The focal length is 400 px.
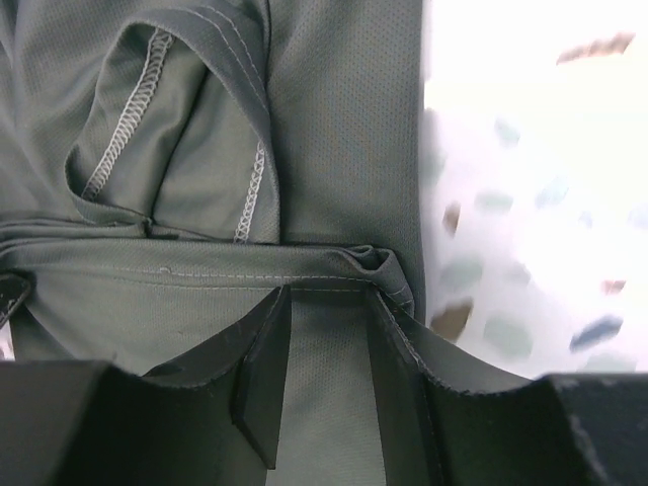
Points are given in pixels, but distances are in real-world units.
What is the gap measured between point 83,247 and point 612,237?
208 millimetres

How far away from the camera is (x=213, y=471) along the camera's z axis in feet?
0.20

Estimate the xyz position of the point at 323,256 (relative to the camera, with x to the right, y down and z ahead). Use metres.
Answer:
(-0.003, 0.003, 0.143)

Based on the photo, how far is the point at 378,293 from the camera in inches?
5.37

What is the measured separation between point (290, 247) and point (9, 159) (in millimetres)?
155

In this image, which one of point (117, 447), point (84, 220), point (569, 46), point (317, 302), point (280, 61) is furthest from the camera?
point (84, 220)

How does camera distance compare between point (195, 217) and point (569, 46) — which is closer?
point (569, 46)

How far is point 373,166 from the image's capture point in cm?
13.3

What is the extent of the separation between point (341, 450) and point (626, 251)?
13.3 centimetres

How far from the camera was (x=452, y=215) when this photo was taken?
0.440 ft

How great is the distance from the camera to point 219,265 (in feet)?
0.52

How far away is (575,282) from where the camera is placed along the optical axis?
5.00 inches

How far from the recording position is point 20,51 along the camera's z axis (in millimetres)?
160

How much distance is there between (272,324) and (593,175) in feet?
0.34

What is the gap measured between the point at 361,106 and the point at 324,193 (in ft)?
0.10

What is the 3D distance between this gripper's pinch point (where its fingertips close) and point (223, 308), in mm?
49

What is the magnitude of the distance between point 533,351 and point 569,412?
0.12 m

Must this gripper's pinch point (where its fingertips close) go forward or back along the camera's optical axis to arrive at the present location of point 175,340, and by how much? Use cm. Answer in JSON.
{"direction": "forward", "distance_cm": 3.3}

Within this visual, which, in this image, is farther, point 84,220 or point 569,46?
point 84,220

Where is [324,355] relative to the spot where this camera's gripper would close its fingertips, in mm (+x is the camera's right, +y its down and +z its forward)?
(-2, 25, 11)

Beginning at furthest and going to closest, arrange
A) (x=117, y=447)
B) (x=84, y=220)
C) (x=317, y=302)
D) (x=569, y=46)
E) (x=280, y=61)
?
1. (x=84, y=220)
2. (x=317, y=302)
3. (x=280, y=61)
4. (x=569, y=46)
5. (x=117, y=447)

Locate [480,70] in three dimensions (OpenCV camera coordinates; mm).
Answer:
(45, -54, 119)

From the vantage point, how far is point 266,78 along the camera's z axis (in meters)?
0.14

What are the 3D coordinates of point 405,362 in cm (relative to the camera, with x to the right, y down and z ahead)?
(1.5, 2.3, 8.0)

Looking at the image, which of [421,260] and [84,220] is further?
[84,220]

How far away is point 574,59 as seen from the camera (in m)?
0.11

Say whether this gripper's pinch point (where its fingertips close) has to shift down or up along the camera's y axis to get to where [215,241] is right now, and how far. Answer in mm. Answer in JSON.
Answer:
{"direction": "up", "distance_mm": 21}
